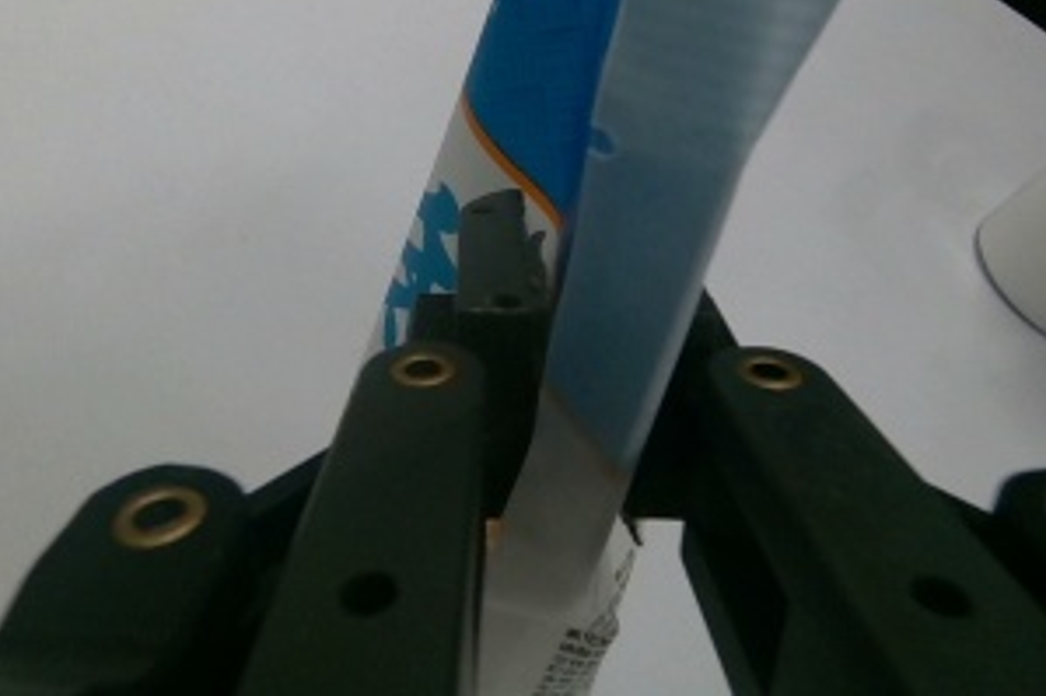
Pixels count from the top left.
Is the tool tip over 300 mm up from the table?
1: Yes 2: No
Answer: 2: No
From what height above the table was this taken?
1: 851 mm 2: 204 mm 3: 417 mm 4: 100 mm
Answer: 2: 204 mm
